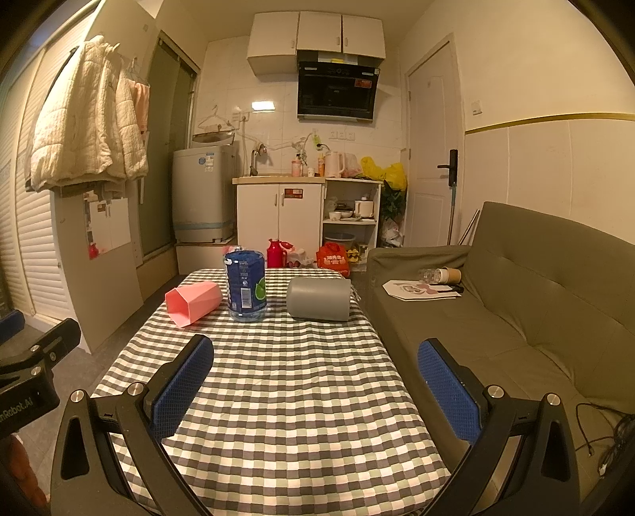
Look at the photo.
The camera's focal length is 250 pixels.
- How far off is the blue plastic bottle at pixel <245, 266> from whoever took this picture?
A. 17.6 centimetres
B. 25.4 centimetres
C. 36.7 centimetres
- C
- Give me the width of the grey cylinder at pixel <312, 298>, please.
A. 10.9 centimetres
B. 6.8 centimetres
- B
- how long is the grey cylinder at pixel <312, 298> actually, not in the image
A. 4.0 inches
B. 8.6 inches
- A
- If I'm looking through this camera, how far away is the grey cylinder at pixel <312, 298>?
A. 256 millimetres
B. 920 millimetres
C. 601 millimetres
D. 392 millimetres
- D
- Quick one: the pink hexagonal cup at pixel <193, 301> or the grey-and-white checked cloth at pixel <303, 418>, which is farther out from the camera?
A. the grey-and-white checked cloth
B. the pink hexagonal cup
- B
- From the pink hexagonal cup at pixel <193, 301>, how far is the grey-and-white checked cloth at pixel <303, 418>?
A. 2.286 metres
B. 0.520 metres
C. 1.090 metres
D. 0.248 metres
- D
